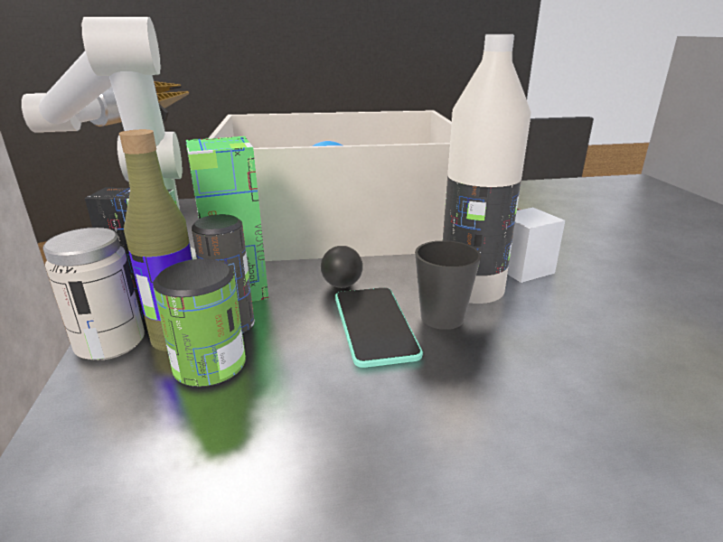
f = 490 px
For the spot at (70, 306) and the ball @ (342, 266), which is farther from the camera?
ball @ (342, 266)
How far away does the bottle @ (487, 165) sit from the point where this was shot, in millimetres? Leave out the unit.
547
is the camera less than 1000 mm away from the box @ (534, 245)
Write 1 for yes and 0 for no.
1
farther from camera: the cup @ (446, 282) or the spot at (407, 245)?
spot at (407, 245)
